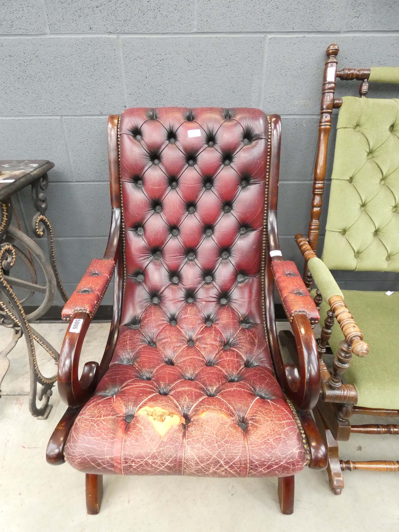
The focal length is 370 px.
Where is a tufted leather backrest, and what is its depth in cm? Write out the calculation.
Location: (192, 214)
Edge pixels: (192, 109), (192, 332)
Size in the image = 332 - 109 = 223 px
Physical size ~ 61.1 cm
Depth = focal length * physical size / size in the image = 370 * 61.1 / 223 = 101.4 cm
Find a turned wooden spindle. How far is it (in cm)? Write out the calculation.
Location: (322, 151)
Edge pixels: (307, 287), (333, 45)
Size in the image = sqrt((333 - 307)**2 + (287 - 45)**2) = 243 px
Physical size ~ 70.0 cm
Depth = focal length * physical size / size in the image = 370 * 70.0 / 243 = 106.6 cm
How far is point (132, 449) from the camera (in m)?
0.71
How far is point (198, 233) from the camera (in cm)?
102.6
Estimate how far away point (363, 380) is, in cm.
83.2
